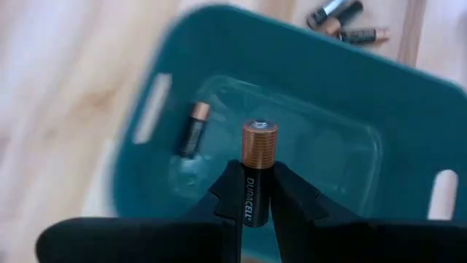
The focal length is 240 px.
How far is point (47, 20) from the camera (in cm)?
22.1
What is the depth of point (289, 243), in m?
0.075
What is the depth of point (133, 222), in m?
0.037
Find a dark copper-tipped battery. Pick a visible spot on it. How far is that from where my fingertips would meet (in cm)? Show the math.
Where the fingertips would meet: pixel (257, 176), depth: about 11.0 cm
Dark copper-tipped battery: pixel (260, 128), depth: about 9.4 cm
Ahead = object depth - fingertip depth = 9.4 - 11.0 = -1.6 cm
Right of the fingertips: about 0.0 cm
Down from the fingertips: about -2.2 cm
Distance = sqrt(ahead^2 + right^2 + down^2) = sqrt((-1.6)^2 + 0.0^2 + (-2.2)^2) = 2.7 cm
